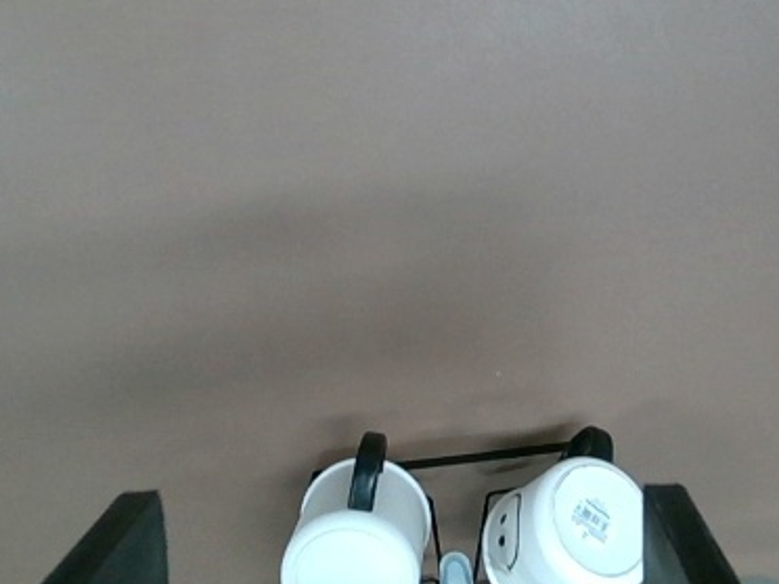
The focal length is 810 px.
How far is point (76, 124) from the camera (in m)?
0.60
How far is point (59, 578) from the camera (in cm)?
11.8
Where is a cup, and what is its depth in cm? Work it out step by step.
Position in the image: (363, 528)
Endpoints: (298, 524), (422, 555)
Size in pixels = √((422 − 298)² + (555 − 524)²) = 128 px
Actual size ≈ 8.0 cm
Depth = focal length × actual size ÷ size in pixels = 810 × 8.0 ÷ 128 = 50.6 cm
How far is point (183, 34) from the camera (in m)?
0.59
